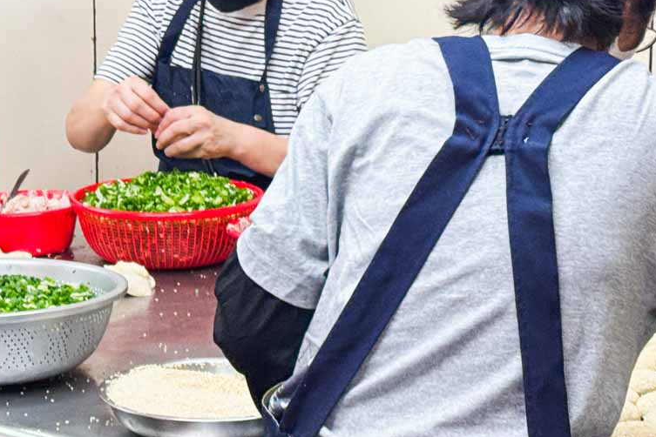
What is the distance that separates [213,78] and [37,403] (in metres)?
1.30

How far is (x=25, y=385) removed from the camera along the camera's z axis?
2.30m

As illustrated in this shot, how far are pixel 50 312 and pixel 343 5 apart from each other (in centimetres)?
136

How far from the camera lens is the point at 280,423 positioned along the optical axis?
176cm

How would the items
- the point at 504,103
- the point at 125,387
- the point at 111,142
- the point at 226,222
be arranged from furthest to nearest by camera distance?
the point at 111,142
the point at 226,222
the point at 125,387
the point at 504,103

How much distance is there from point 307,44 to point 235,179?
34 cm

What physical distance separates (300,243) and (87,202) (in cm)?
129

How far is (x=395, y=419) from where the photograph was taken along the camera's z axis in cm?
166

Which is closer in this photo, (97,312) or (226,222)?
(97,312)

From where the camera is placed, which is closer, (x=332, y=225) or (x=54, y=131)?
(x=332, y=225)

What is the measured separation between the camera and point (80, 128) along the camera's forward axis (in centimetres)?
336

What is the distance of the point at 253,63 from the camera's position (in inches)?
131

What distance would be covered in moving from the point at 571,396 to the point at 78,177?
304cm

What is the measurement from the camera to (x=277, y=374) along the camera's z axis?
182 cm

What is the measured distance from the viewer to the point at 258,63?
10.9 feet

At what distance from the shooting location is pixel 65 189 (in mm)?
4565

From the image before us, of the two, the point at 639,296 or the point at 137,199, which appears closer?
the point at 639,296

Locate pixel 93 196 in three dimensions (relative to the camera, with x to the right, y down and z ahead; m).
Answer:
(-0.45, -0.04, 2.94)

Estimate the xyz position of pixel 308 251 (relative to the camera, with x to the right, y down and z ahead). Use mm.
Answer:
(-21, 36, 1708)

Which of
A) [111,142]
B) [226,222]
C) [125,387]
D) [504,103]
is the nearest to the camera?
[504,103]

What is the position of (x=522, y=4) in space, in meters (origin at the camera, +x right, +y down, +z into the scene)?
(0.21, -0.24, 1.70)

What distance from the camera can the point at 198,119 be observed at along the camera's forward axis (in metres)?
2.96

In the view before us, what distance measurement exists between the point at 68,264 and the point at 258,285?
827mm
